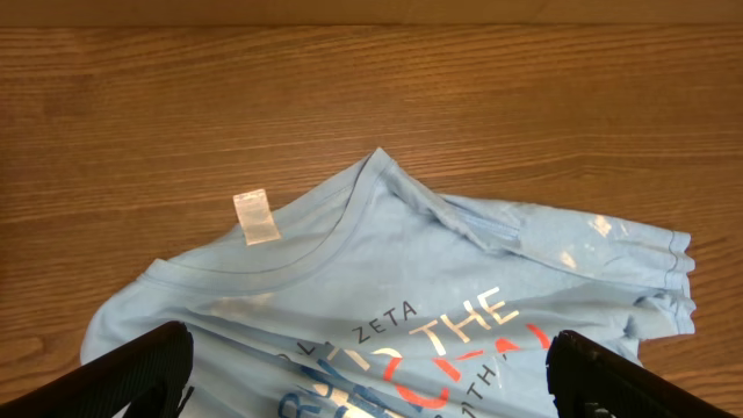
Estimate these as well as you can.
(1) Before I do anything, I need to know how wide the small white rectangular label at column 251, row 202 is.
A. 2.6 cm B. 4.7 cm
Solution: A
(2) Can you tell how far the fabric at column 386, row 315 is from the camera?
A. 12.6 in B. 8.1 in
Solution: A
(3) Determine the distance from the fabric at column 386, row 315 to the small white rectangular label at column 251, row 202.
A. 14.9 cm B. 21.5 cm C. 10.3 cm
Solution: A
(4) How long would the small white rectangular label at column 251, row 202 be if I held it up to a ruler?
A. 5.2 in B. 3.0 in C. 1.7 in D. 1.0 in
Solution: C
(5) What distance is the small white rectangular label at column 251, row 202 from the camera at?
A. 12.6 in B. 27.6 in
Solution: A
